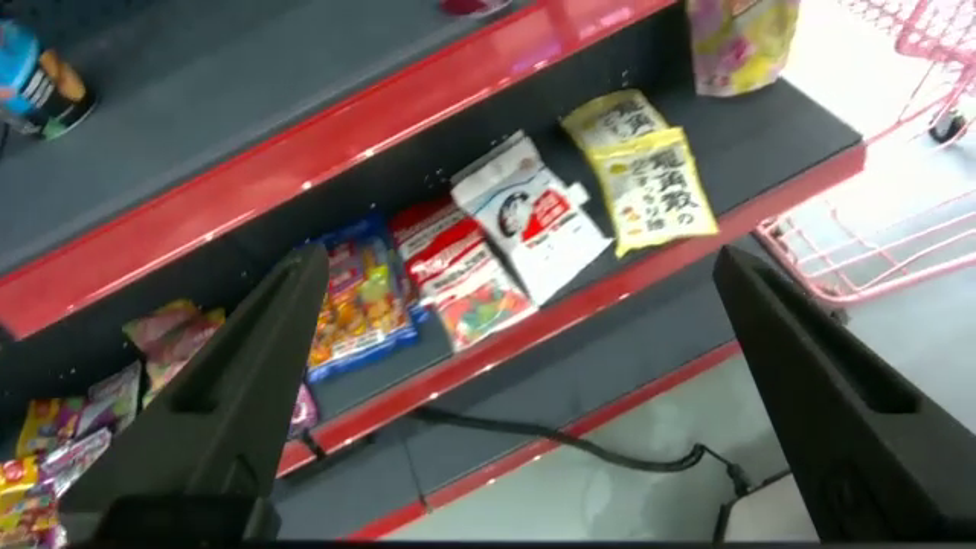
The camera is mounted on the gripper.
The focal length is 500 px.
Operator: Does the red snack bag seen at (468, 290) span less than 30cm in width?
Robot: Yes.
Operator: In the image, should the white packet seen at (510, 192) move up or down to reach the red snack bag seen at (468, 290)?
Robot: Down.
